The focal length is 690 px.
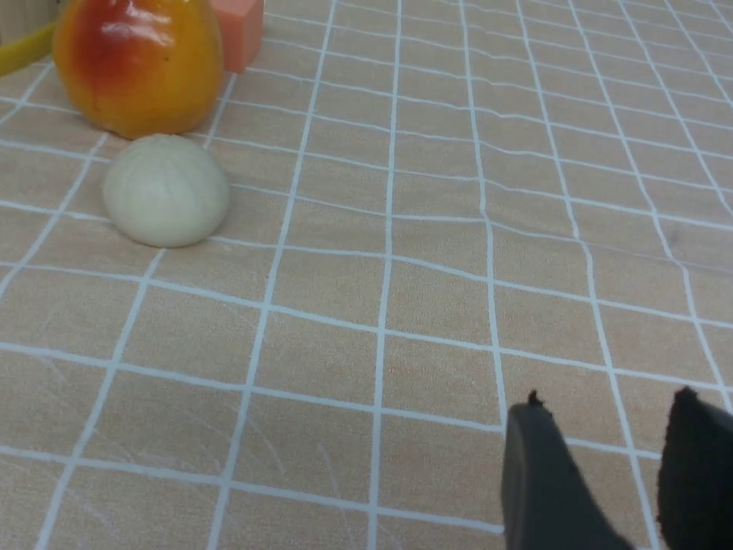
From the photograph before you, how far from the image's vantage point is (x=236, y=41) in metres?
0.40

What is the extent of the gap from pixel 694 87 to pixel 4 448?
497 mm

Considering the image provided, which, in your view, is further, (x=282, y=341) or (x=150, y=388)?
(x=282, y=341)

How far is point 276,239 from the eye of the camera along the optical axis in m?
0.31

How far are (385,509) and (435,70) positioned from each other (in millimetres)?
318

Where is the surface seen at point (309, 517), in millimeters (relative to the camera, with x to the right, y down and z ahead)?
(-18, 77, 219)

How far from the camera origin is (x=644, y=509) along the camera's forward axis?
9.69 inches

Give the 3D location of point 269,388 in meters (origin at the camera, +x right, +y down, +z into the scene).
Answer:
(-0.035, 0.042, 0.252)

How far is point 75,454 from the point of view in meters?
0.22

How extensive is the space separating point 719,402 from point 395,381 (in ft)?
0.45

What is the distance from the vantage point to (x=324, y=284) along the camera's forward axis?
296 mm

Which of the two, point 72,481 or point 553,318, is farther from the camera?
point 553,318

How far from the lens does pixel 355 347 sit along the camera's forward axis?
275 mm

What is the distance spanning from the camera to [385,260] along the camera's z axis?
314mm

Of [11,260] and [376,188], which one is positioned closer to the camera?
[11,260]

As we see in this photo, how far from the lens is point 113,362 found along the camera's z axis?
9.72 inches

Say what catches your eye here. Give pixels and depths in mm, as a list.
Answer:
- cloth (367, 344): 276 mm
- pear (137, 61): 309 mm
